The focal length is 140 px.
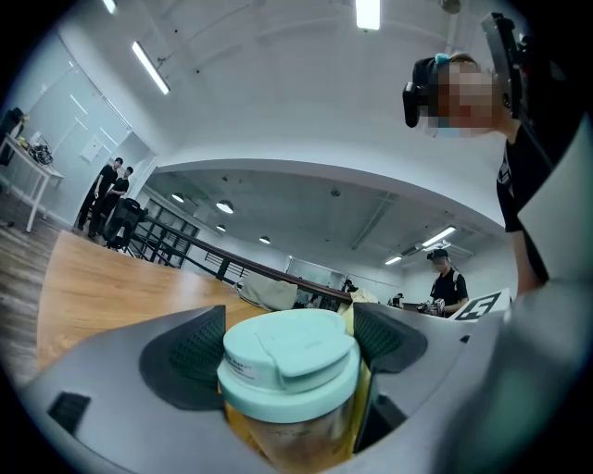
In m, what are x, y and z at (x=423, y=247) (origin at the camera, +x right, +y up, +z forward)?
(3.660, -0.290, 3.125)

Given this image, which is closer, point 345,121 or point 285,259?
point 345,121

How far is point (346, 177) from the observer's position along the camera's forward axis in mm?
1407

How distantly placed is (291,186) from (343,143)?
2.442 m

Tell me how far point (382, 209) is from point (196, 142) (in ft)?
15.579

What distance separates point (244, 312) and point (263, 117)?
115.94 inches

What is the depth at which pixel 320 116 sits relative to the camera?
1753 mm

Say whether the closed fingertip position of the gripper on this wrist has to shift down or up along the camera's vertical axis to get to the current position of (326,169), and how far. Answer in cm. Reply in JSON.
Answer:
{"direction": "up", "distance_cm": 79.3}

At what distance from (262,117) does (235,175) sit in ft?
7.474

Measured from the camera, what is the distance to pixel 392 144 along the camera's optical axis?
134.1 cm

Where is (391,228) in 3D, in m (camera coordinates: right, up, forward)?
(3.046, 0.291, 3.884)

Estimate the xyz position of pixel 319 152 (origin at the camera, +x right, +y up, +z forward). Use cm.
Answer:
(28.5, 98.5, 145.7)

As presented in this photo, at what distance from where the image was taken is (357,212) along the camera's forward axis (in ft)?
12.695

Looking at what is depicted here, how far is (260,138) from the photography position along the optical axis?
1782 mm

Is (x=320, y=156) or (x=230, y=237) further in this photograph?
(x=230, y=237)

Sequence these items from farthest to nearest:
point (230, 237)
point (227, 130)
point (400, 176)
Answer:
point (230, 237), point (227, 130), point (400, 176)

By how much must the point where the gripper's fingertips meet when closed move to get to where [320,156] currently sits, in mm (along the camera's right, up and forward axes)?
(279, 955, 1314)

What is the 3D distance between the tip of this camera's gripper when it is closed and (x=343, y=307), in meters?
1.005

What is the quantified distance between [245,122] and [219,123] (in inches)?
34.81

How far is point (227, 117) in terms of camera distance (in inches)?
93.94

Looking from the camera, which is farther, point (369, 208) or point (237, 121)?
point (369, 208)

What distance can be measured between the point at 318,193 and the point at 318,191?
10.7 cm

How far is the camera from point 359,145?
141.2cm

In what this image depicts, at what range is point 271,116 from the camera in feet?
6.574

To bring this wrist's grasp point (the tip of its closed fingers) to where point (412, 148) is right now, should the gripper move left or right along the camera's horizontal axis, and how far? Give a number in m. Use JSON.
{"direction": "right", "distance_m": 1.481}

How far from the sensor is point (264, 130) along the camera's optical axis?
1.853 metres

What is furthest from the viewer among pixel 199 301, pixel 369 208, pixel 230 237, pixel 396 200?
pixel 230 237
